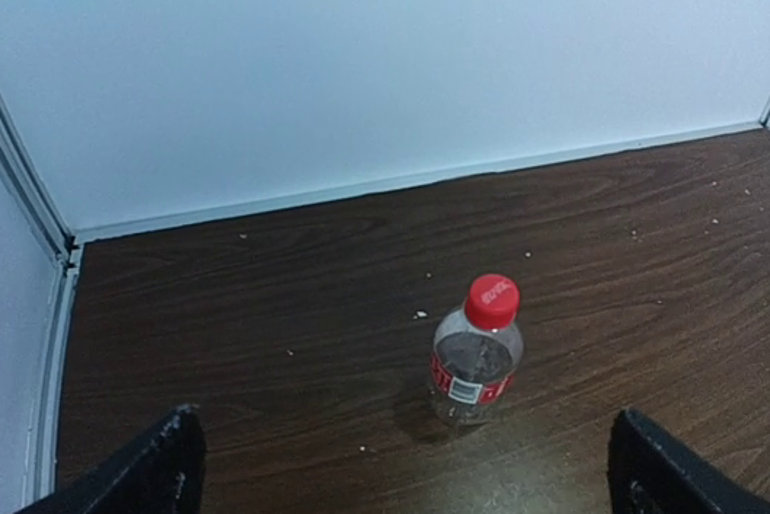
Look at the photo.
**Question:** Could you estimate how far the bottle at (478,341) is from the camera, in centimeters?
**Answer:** 29.2cm.

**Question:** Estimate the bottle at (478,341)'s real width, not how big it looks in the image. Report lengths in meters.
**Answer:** 0.059m.

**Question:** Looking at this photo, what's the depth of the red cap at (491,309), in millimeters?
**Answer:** 272mm.

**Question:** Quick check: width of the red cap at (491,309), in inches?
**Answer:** 1.2in.

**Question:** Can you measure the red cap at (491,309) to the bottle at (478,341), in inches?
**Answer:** 1.3in.

